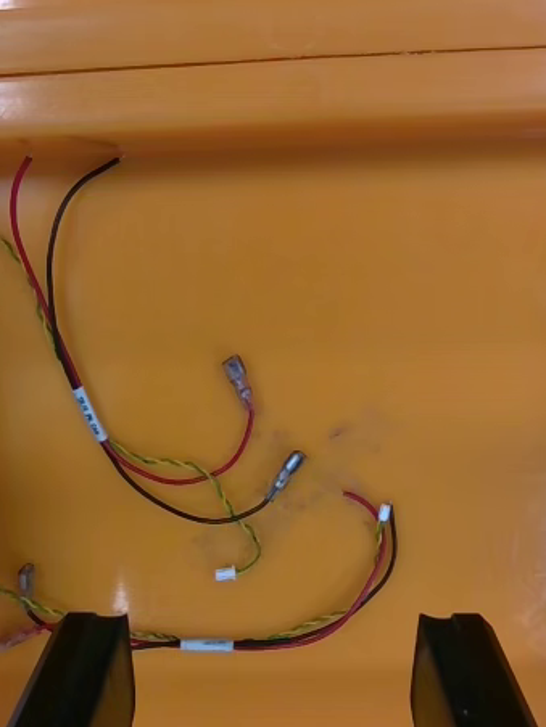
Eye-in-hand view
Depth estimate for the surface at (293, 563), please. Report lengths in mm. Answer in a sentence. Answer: The surface at (293, 563) sits 271 millimetres from the camera.
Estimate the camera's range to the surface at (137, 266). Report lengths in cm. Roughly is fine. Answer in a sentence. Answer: The depth of the surface at (137, 266) is 23 centimetres.
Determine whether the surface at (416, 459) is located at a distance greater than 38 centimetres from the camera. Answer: No
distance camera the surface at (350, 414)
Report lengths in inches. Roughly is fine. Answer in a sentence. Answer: The estimated depth of the surface at (350, 414) from the camera is 10 inches.
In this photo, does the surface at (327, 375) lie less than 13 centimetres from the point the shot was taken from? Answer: No
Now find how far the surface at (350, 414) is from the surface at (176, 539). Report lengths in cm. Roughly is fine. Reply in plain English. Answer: Straight-line distance, the surface at (176, 539) to the surface at (350, 414): 9 centimetres.
